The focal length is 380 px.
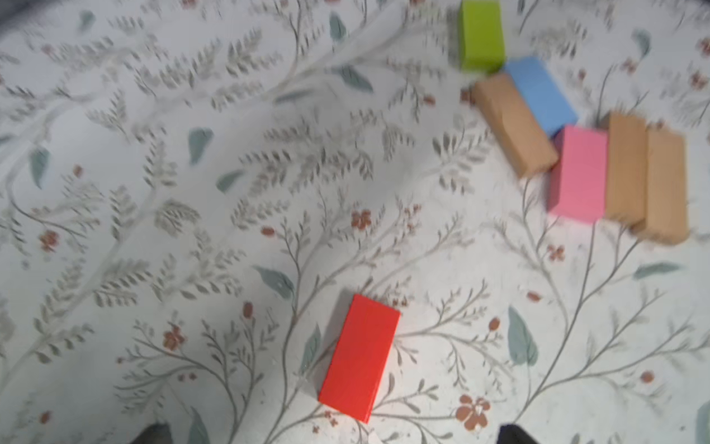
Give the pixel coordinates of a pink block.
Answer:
(579, 173)

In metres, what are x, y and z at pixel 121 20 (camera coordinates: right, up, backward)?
(-0.205, 0.165, -0.318)

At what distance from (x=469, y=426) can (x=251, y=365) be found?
130 mm

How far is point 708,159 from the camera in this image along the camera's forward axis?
283 mm

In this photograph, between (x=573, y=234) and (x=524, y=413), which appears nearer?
(x=524, y=413)

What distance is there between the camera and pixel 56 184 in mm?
259

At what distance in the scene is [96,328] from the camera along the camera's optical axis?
0.22 m

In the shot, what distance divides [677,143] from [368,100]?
21.2 centimetres

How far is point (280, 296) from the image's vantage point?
237 millimetres

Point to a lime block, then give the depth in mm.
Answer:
[481,34], 301 mm

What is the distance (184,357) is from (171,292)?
0.132 feet

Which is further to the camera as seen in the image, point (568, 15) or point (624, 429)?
point (568, 15)

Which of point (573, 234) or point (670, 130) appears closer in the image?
point (573, 234)

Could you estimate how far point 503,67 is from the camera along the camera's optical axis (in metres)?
0.29

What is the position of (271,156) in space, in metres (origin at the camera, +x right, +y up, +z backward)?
(-0.062, 0.044, -0.273)

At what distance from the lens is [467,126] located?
28.7cm

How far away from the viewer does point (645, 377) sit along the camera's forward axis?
227mm

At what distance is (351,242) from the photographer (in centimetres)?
25.2

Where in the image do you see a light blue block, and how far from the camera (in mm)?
(540, 95), 281 mm

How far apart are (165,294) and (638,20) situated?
0.42 meters

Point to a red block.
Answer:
(358, 356)
